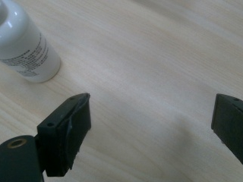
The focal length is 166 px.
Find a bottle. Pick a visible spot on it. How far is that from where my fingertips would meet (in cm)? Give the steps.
Where the fingertips would meet: pixel (148, 100), depth ~ 11.2 cm
Bottle: pixel (17, 42), depth ~ 8.3 cm
Ahead = object depth - fingertip depth = 8.3 - 11.2 = -2.9 cm
Right of the fingertips ~ -6.9 cm
Down from the fingertips ~ -3.1 cm
Total distance = sqrt(ahead**2 + right**2 + down**2) = sqrt((-2.9)**2 + (-6.9)**2 + (-3.1)**2) = 8.1 cm
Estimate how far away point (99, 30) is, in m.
0.142
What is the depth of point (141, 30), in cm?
14.4
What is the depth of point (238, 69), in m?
0.137
